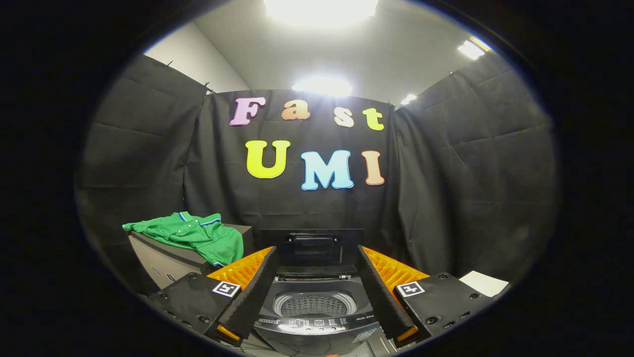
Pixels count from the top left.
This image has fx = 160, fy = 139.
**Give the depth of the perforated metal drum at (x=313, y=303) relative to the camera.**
42.8 cm

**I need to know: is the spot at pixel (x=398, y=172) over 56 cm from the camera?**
yes

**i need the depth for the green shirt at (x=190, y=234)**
30.6 cm

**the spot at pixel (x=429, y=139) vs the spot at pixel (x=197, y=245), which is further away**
the spot at pixel (x=429, y=139)

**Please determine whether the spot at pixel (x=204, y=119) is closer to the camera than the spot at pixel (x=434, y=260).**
no

